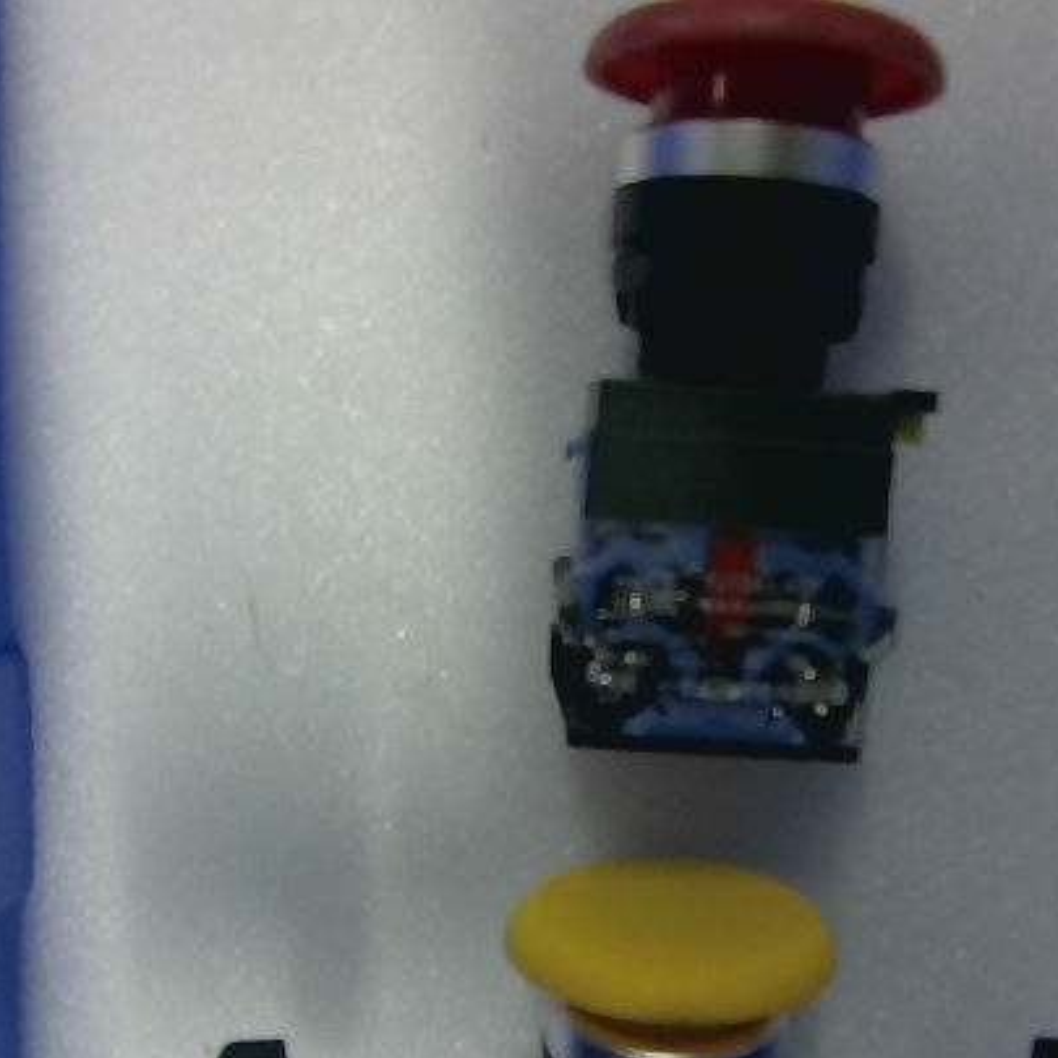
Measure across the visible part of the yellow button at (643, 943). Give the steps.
Physical size: about 3.9 cm
Endpoints: (508, 943), (832, 943)
Size in pixels = 832 - 508 = 324 px
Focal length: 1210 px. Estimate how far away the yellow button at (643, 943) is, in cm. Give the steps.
Distance = focal length * physical size / size in pixels = 1210 * 3.9 / 324 = 14.6 cm
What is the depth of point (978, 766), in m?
0.162
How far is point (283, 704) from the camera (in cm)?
16.1
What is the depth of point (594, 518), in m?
0.128
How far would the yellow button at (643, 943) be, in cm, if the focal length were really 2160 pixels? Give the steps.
Distance = focal length * physical size / size in pixels = 2160 * 3.9 / 324 = 26.0 cm
